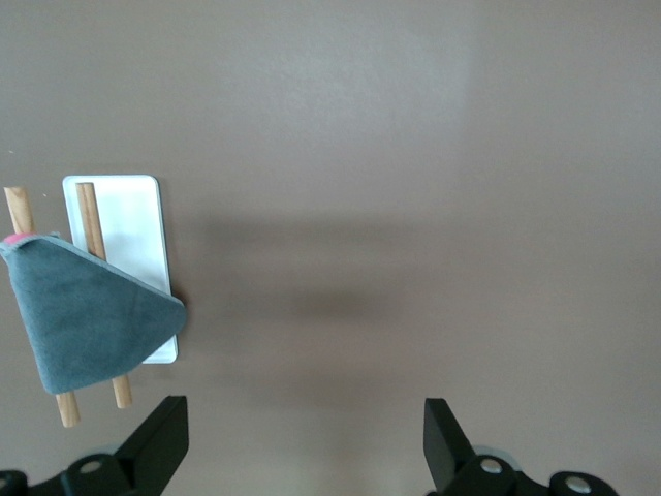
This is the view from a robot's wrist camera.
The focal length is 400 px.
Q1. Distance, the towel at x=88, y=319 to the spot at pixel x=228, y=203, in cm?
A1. 19.0 cm.

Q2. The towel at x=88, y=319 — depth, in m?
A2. 0.379 m.

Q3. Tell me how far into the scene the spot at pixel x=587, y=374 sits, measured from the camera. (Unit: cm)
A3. 54.4 cm.

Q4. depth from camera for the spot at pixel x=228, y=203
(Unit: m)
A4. 0.472 m.

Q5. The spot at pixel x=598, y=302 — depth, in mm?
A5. 516 mm.

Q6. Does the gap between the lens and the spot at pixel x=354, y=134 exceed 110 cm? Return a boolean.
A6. False

